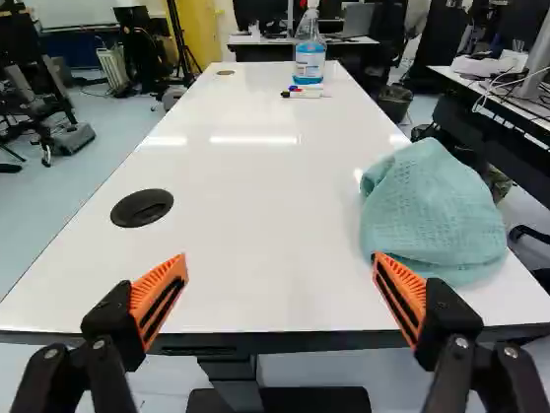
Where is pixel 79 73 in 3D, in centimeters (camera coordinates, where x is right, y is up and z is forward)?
(-333.4, 226.8, 398.4)

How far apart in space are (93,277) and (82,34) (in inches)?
207.16

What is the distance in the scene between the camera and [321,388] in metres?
0.770

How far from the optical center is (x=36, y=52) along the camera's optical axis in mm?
1668

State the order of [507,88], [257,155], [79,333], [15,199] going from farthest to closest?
1. [15,199]
2. [507,88]
3. [257,155]
4. [79,333]

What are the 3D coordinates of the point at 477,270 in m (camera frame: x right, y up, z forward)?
(0.227, -0.072, 0.258)

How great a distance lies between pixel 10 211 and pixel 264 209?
6.745 ft

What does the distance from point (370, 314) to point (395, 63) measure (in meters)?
3.756

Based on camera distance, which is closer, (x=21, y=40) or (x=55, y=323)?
(x=55, y=323)

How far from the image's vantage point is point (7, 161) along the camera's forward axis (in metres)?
1.962

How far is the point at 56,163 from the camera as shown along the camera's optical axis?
76.27 inches

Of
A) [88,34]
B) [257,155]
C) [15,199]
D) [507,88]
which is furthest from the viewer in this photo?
[88,34]

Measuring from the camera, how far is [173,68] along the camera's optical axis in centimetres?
362.7

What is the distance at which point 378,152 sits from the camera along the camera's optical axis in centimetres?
48.2

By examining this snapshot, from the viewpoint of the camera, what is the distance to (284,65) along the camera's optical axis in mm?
1074

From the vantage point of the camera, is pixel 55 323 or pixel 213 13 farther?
pixel 213 13

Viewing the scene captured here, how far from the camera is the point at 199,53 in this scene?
383.9cm

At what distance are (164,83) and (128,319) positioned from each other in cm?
338.6

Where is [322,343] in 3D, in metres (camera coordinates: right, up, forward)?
(0.047, -0.136, 0.231)

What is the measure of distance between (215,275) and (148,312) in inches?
5.59

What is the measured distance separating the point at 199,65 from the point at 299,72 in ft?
12.907

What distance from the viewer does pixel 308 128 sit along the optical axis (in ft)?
1.865

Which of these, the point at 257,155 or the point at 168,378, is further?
the point at 168,378
